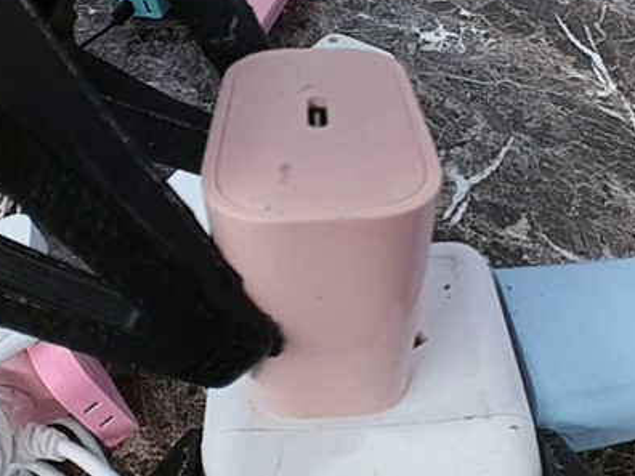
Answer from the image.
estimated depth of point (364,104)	7.0cm
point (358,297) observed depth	6.3cm
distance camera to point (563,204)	28.2cm
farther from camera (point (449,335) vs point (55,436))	point (55,436)
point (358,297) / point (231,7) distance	5.3cm
